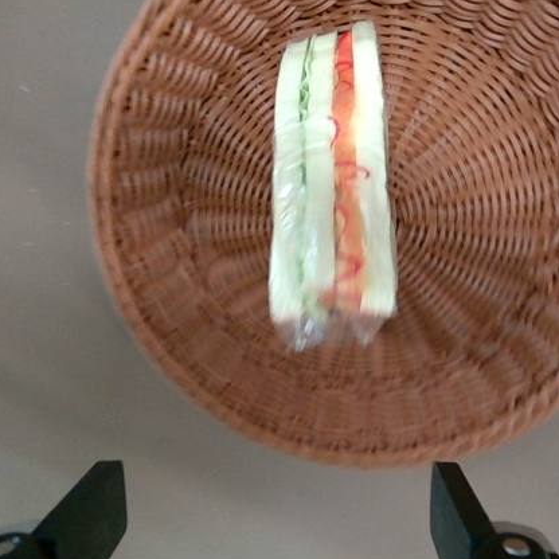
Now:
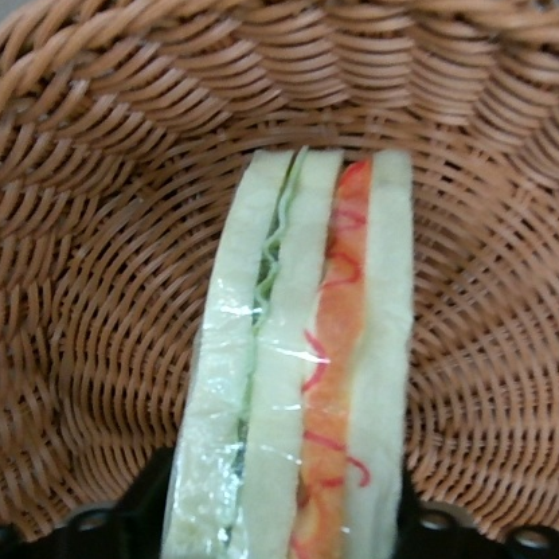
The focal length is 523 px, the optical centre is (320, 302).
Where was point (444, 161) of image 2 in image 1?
[399, 27]
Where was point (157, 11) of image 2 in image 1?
out of view
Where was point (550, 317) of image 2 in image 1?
[487, 112]
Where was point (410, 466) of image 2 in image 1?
[420, 238]
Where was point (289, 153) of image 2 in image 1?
[306, 40]
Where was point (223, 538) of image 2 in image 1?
[302, 209]
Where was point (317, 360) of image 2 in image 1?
[335, 128]
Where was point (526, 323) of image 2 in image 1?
[472, 118]
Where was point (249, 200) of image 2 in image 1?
[288, 67]
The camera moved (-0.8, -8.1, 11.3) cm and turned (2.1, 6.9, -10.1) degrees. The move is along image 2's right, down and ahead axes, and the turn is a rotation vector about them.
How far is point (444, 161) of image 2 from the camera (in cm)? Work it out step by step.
In image 1: (399, 27)
Lens distortion: small
Corrected for the turn = (399, 27) rotated by (-2.1, -6.9, 10.1) degrees = (379, 67)
Shift in y = 67 - 161 = -94 px
Pixels from centre = 67 - 302 = -235 px
Depth = (focal length * move down - pixels from centre * move ahead) / shift = (523 * (-8.1) - (-235) * 11.3) / (-94) = (-4236.3 - (-2655.5)) / (-94) = -1580.8 / (-94) = 16.8 cm
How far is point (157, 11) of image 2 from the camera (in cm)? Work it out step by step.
In image 1: out of view, so can't triangulate
Depth: about 12.0 cm
